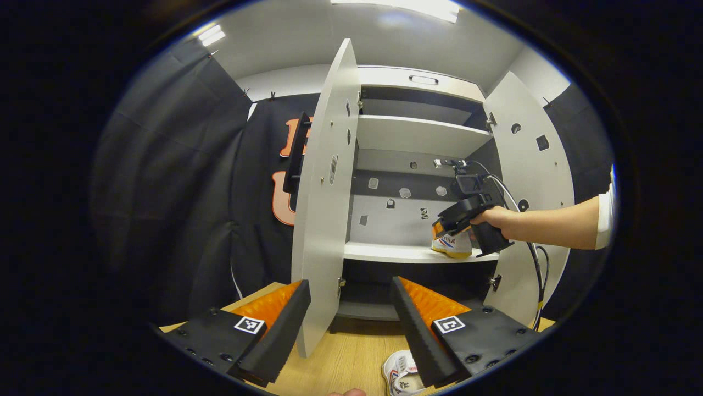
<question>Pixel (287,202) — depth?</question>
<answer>Approximately 37 inches.</answer>
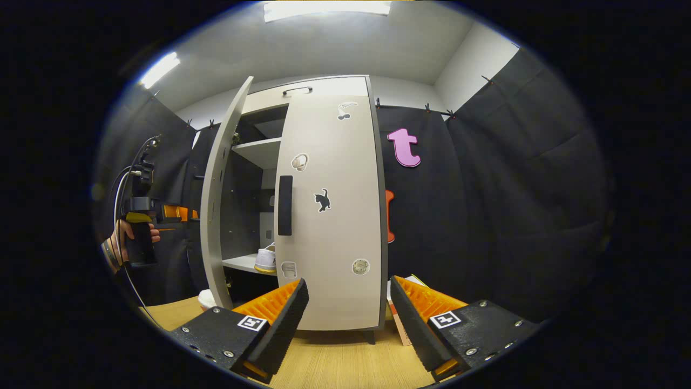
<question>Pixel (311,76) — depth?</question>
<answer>Approximately 71 inches.</answer>
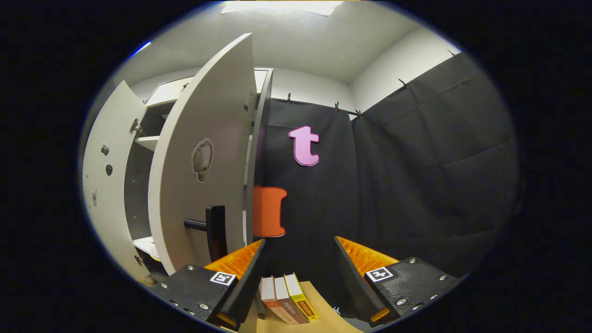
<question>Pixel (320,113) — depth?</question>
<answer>Approximately 40 inches.</answer>
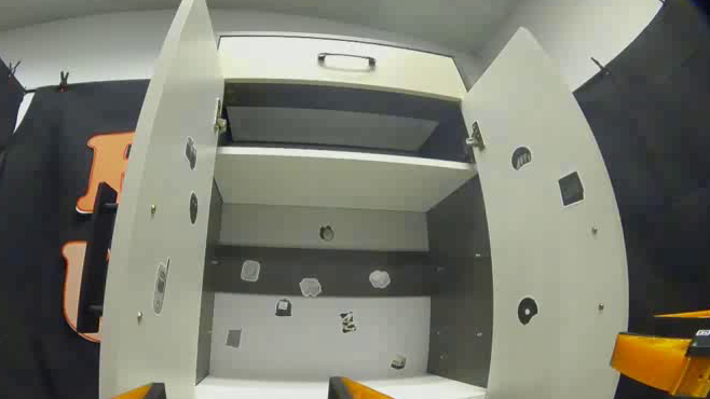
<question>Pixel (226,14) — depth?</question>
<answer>Approximately 87 inches.</answer>
